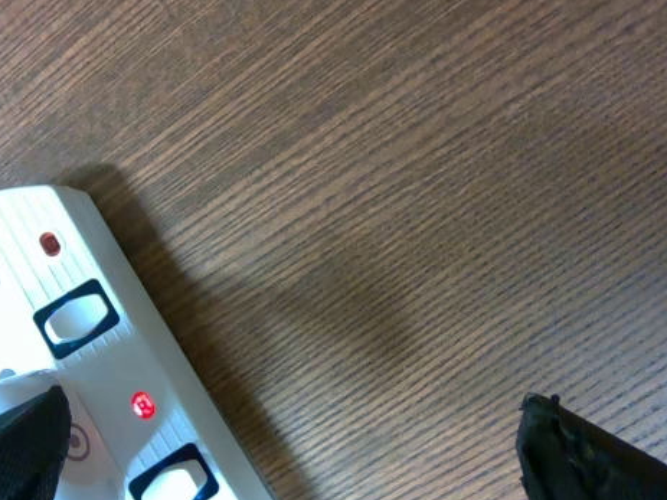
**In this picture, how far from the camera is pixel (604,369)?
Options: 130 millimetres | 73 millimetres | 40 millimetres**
130 millimetres

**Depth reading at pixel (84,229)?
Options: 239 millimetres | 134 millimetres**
134 millimetres

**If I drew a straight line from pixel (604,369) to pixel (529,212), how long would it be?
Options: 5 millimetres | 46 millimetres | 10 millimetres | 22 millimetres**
46 millimetres

